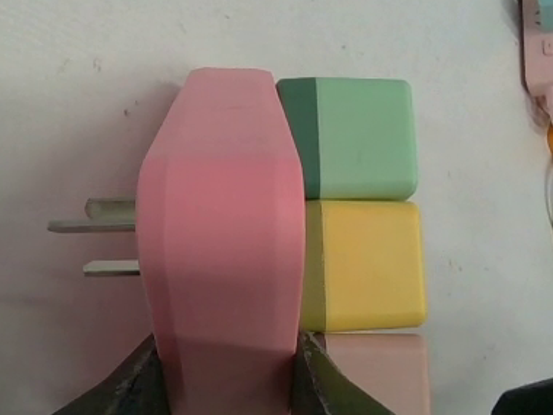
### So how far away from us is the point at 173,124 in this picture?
around 12.2 centimetres

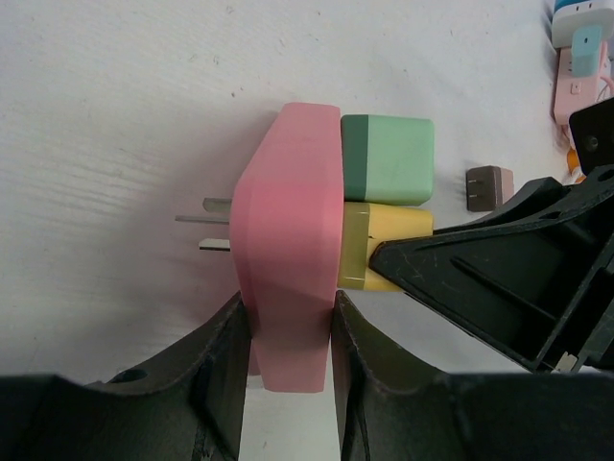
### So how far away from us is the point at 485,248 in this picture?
around 17.0 centimetres

